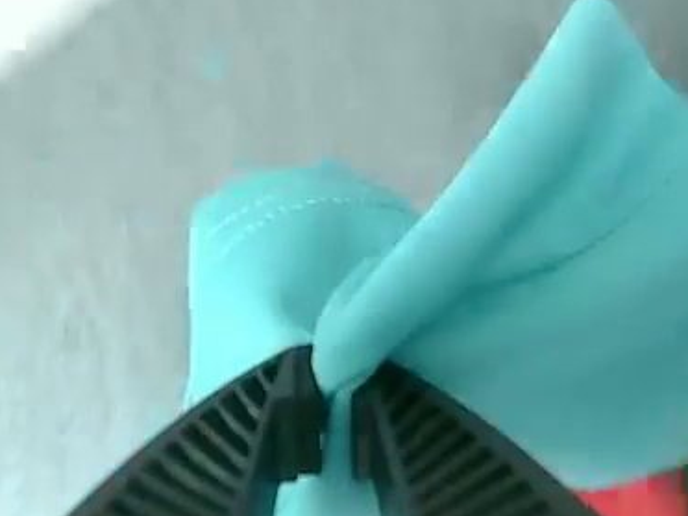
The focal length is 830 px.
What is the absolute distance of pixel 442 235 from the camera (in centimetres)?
12.6

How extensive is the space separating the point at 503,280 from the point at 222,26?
0.985ft

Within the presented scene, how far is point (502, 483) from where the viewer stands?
0.099 m

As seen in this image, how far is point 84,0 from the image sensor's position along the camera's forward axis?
1.487ft

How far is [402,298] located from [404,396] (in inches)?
0.61

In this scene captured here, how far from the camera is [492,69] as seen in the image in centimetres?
32.3

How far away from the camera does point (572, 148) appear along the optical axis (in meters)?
0.123

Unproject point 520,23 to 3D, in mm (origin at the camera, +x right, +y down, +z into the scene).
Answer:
(69, -91, 319)

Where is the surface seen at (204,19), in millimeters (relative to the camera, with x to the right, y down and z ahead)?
(-68, -116, 404)

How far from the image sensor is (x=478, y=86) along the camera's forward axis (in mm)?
325

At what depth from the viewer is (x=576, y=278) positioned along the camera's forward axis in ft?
0.434

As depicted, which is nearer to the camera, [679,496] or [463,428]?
[463,428]

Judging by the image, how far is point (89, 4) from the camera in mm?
450

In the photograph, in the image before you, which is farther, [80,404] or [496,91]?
[80,404]

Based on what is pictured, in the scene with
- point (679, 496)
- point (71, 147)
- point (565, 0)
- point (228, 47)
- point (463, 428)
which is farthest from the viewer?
point (71, 147)

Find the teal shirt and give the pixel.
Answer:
(585, 285)

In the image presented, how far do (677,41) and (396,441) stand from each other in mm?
233

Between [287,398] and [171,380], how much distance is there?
28.1 centimetres
